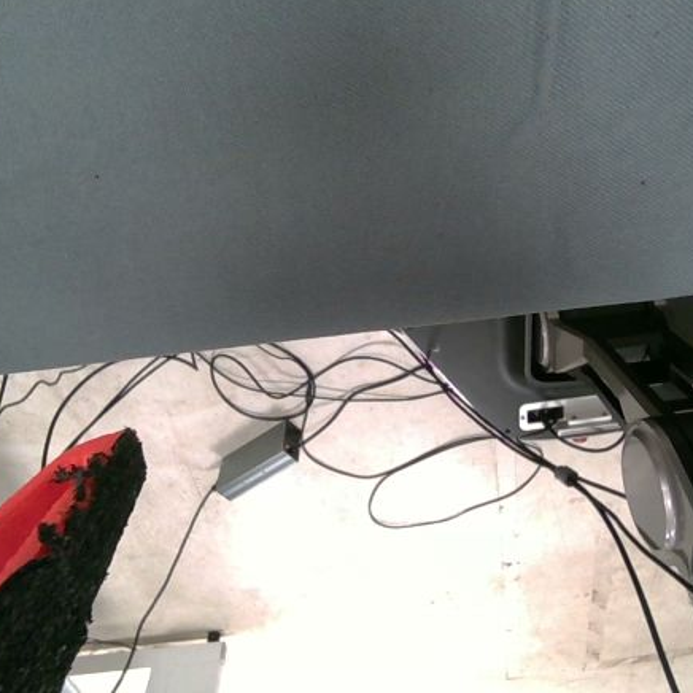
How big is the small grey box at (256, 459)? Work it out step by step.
Physical span ≈ 21.9 cm
Edges: (216, 483), (299, 435)
Span in the image = √((299 − 216)² + (483 − 435)²) = 96 px
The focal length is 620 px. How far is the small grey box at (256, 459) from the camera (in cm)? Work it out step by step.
Distance = focal length × physical span / span in the image = 620 × 21.9 / 96 = 141.4 cm
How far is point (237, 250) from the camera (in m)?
0.19
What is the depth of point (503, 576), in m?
1.77
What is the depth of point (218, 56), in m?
0.16
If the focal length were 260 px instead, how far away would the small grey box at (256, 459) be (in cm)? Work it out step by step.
Distance = focal length × physical span / span in the image = 260 × 21.9 / 96 = 59.3 cm
